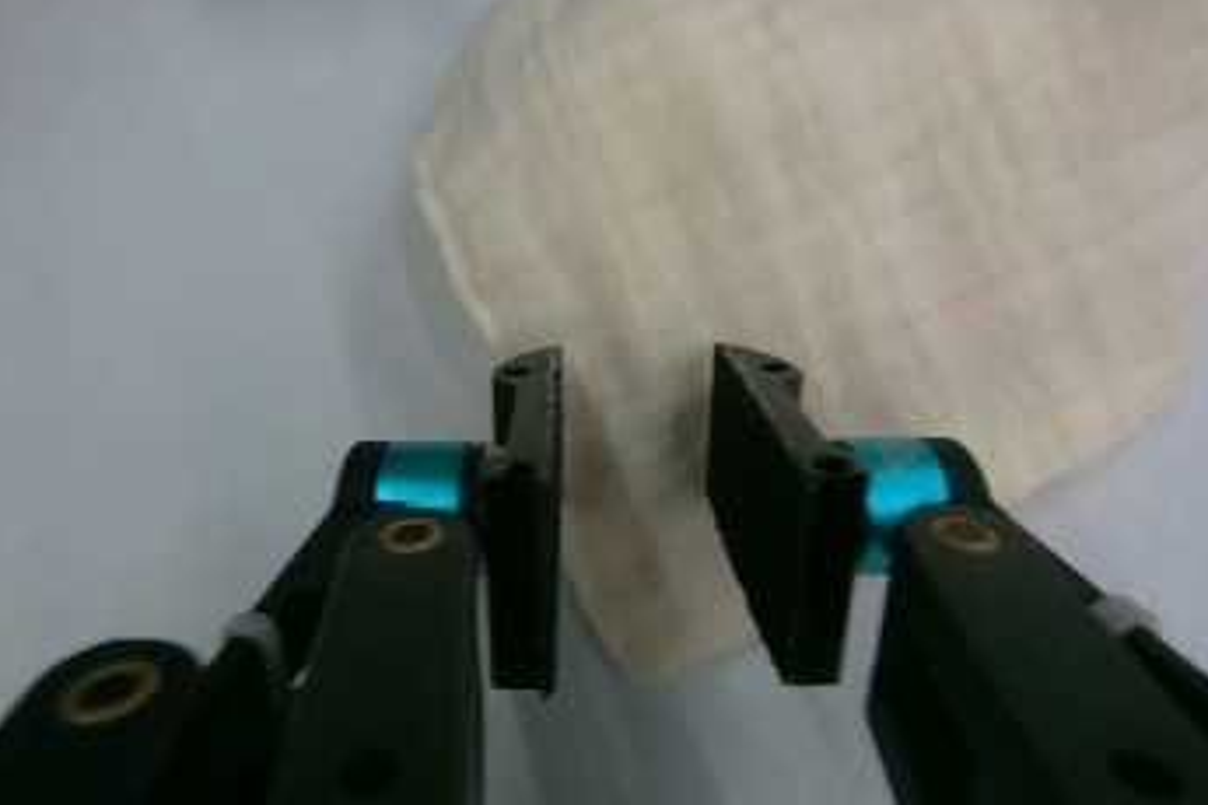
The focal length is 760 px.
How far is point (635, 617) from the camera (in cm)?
11.0
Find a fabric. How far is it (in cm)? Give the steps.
Pixel: (866, 169)
Edges: (477, 320), (1195, 320)
Size in the image = 1195 - 477 = 718 px
True size ≈ 12.2 cm
Distance = focal length × true size / size in the image = 760 × 12.2 / 718 = 12.9 cm
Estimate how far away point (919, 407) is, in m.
0.116
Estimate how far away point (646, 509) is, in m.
0.102
